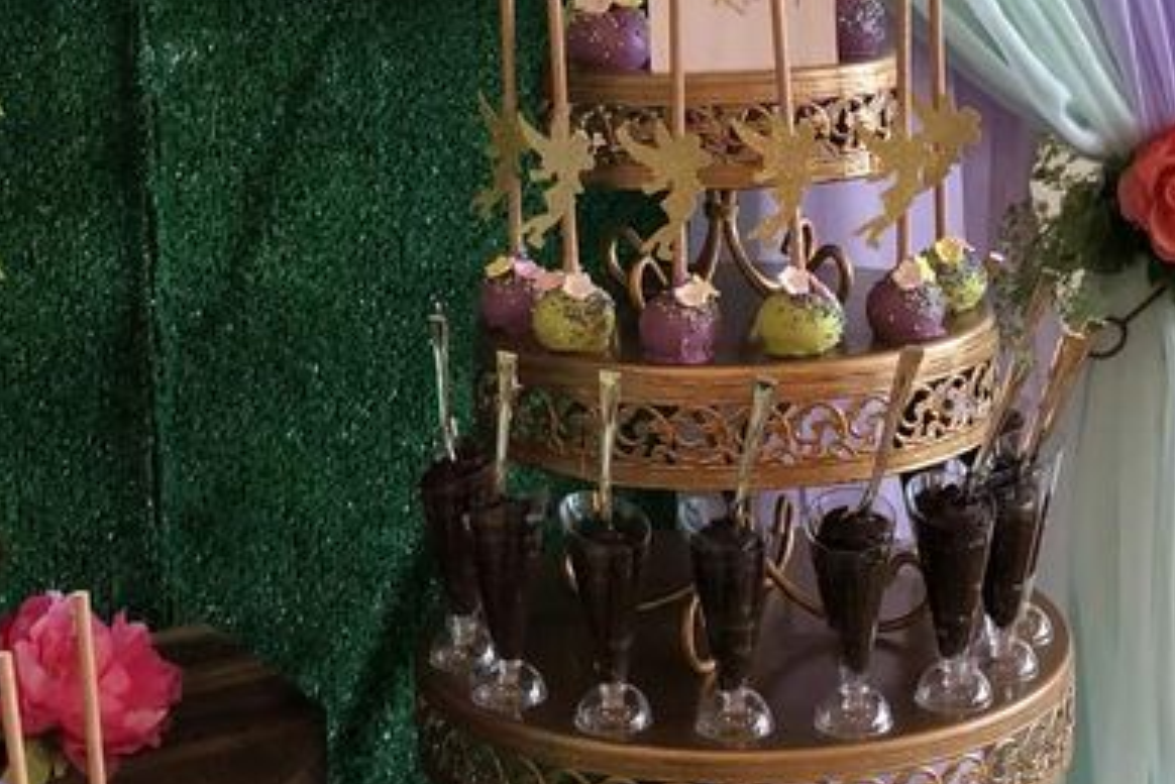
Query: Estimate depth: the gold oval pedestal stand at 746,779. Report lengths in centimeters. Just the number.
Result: 153
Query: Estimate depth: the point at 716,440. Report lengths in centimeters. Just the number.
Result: 156
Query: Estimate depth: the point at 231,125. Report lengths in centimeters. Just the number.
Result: 190
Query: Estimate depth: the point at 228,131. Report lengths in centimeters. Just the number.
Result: 190
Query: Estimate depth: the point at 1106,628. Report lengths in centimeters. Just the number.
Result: 204
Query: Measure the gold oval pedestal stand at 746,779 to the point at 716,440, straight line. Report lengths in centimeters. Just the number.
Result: 14
